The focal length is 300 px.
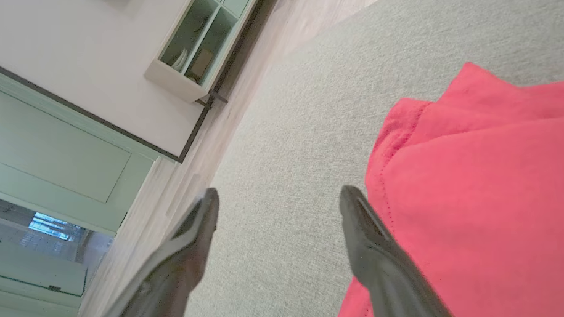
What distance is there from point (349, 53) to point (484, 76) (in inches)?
8.33

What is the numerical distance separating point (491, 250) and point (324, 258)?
13.7cm

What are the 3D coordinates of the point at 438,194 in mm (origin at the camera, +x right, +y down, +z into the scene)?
(64, 15, 125)

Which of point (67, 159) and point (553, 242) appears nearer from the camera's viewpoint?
point (553, 242)

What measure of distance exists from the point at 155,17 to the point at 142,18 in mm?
84

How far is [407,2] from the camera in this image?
11.99 inches

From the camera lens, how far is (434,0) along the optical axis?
26.9 cm

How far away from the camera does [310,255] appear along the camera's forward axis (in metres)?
0.239

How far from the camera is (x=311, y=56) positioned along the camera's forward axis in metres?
0.440

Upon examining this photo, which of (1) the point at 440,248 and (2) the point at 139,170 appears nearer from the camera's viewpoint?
(1) the point at 440,248

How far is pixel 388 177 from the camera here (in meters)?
0.151

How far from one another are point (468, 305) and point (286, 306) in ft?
0.544

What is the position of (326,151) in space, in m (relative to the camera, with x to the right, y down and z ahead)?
(0.041, -0.007, 0.286)

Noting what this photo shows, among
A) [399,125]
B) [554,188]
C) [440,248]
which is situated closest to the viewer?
[554,188]

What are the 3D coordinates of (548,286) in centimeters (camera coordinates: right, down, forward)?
(7.6, 3.6, 8.3)

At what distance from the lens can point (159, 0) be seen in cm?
208.7

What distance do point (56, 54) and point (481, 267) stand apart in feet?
7.497

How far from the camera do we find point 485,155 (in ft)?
0.380

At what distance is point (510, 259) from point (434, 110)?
7.9 cm

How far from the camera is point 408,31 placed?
0.902ft

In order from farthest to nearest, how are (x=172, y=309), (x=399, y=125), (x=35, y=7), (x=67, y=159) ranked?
(x=67, y=159) → (x=35, y=7) → (x=399, y=125) → (x=172, y=309)

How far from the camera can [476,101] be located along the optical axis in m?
0.144
